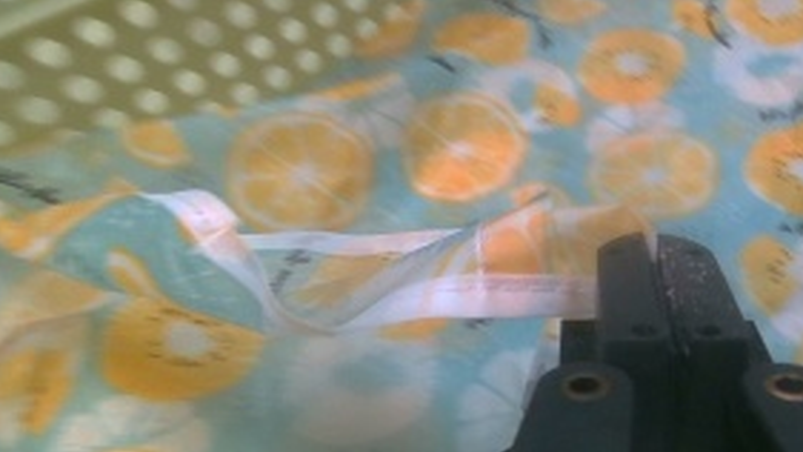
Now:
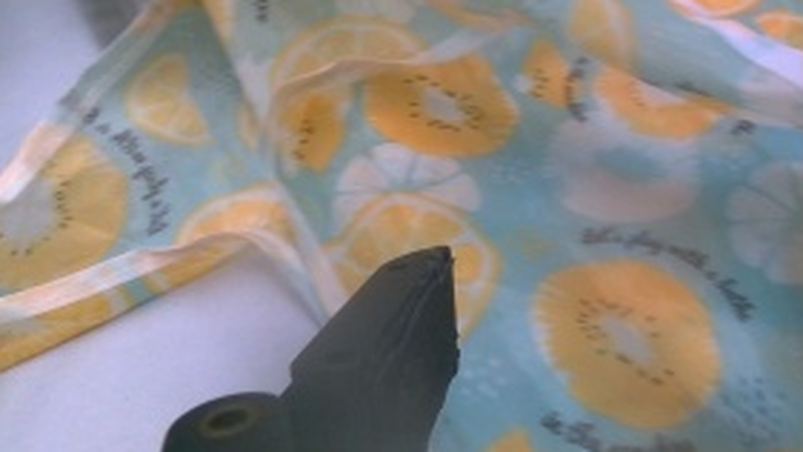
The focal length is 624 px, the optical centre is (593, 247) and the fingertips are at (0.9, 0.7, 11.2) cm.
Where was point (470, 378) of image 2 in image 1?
out of view
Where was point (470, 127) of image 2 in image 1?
[215, 359]
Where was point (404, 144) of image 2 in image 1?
[133, 393]
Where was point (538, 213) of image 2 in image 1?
[268, 449]
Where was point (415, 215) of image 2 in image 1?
out of view
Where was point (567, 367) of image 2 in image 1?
out of view
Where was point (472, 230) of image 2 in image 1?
out of view
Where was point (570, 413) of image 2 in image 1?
out of view
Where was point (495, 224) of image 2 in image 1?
out of view
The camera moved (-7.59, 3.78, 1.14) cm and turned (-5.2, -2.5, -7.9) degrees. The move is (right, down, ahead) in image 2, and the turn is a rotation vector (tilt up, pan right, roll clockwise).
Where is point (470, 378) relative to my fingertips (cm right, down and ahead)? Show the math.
Match in image 1: out of view, so can't triangulate
Estimated depth ≈ 14.0 cm
Right of the camera = (x - centre x) × depth / focal length = (470 - 593) × 14.0 / 624 = -2.8 cm
Down from the camera = (y - centre y) × depth / focal length = (378 - 247) × 14.0 / 624 = 2.9 cm
From the fingertips = (right, down, depth) - fingertips = (-2.8, 2.9, 14.0) - (0.9, 0.7, 11.2) = (-3.7, 2.2, 2.8) cm
Would the fingertips close on that exact spot? no
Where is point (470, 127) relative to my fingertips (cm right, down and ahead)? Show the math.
Match in image 1: (215, 359)
Lens distortion: small
With the camera's turn undone = (215, 359) rotated by (5.2, 2.5, 7.9) degrees = (247, 250)
Disparity in x = 247 - 470 = -223 px
Pixels from centre = 247 - 593 = -346 px
Depth = (focal length × move right - pixels from centre × move ahead) / disparity = (624 × (-7.59) - (-346) × 1.14) / (-223) = (-4736.16 - (-394.44)) / (-223) = -4341.72 / (-223) = 19.5 cm
Right of the camera = (x - centre x) × depth / focal length = (470 - 593) × 19.5 / 624 = -3.8 cm
Down from the camera = (y - centre y) × depth / focal length = (127 - 247) × 19.5 / 624 = -3.8 cm
From the fingertips = (right, down, depth) - fingertips = (-3.8, -3.8, 19.5) - (0.9, 0.7, 11.2) = (-4.7, -4.5, 8.3) cm
Would the fingertips close on that exact spot? no
